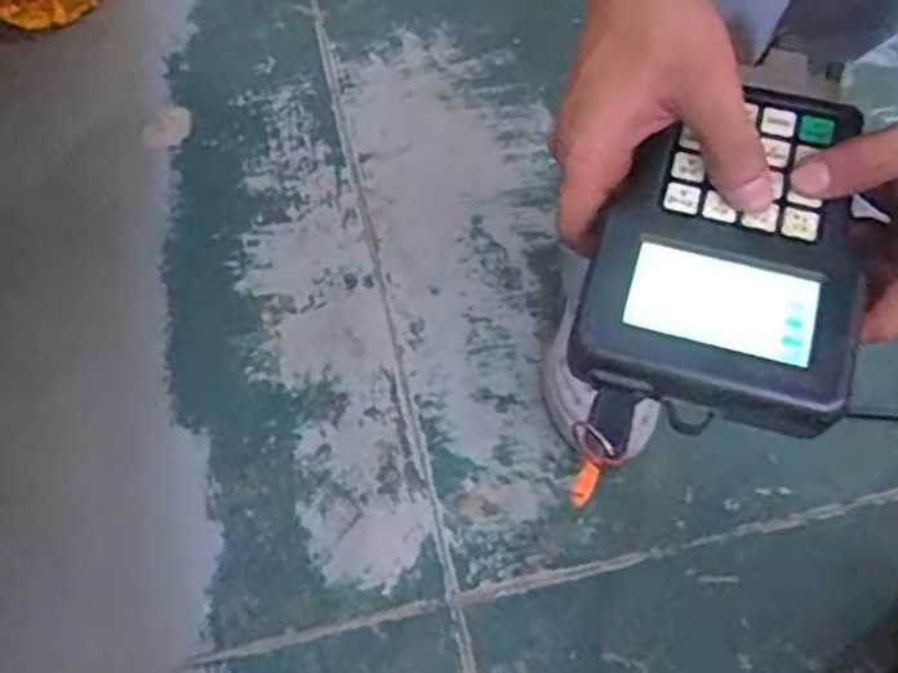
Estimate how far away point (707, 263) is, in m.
0.34
